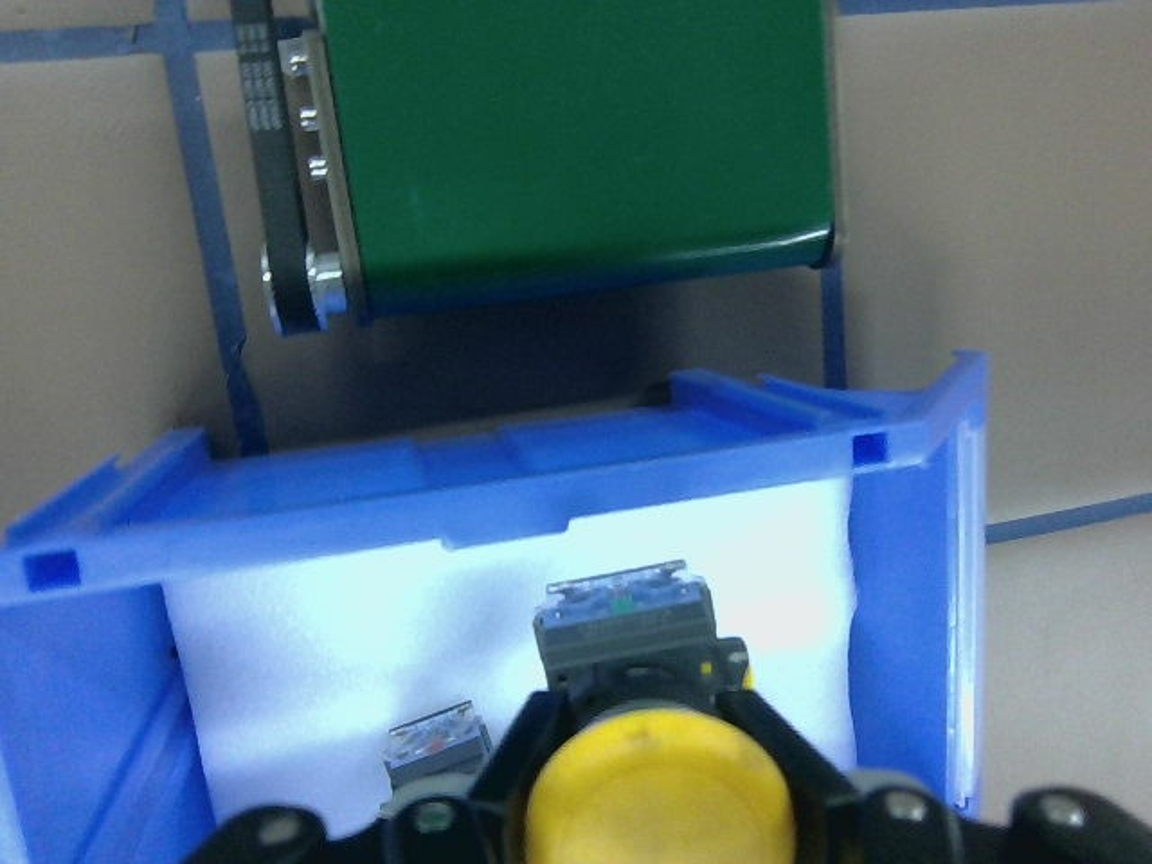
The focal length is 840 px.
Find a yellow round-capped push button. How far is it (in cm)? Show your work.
Pixel: (657, 783)
Edge pixels: (535, 785), (785, 785)
Size in the image = 785 - 535 = 250 px
Real size ≈ 3.6 cm
Depth = focal length × real size / size in the image = 840 × 3.6 / 250 = 12.1 cm
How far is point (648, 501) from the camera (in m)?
0.20
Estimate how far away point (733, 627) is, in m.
0.34
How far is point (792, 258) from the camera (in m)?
0.27
